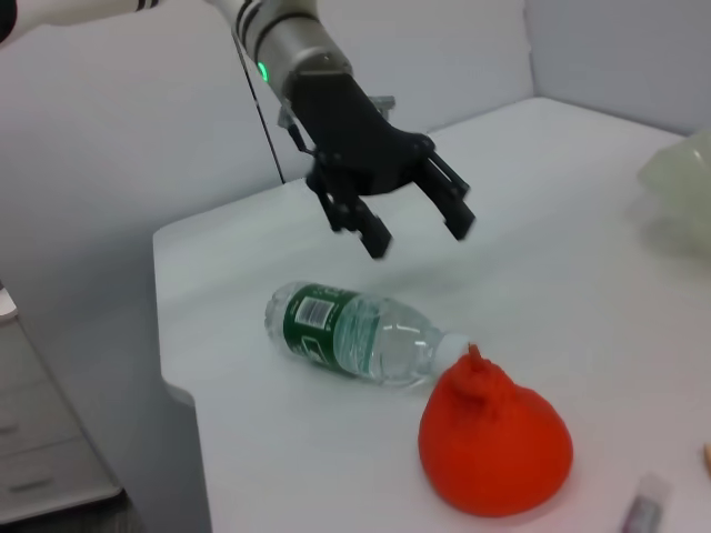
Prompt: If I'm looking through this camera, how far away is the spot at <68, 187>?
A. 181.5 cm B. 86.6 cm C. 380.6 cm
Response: B.

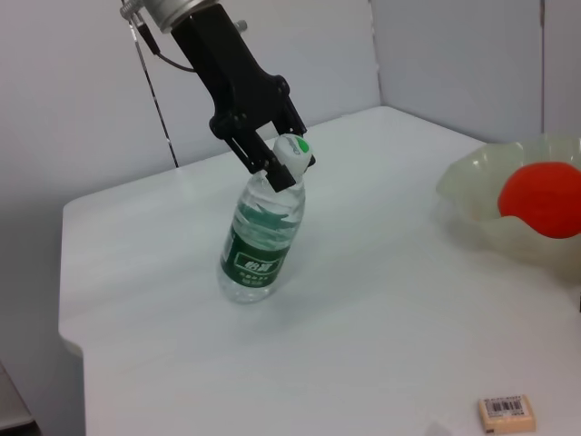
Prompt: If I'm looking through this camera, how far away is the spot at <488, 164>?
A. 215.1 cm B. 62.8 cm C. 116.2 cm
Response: B.

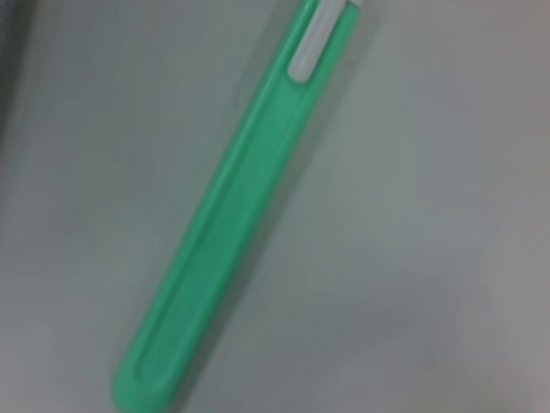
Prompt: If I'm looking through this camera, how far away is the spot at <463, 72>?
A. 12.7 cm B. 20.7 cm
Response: B.

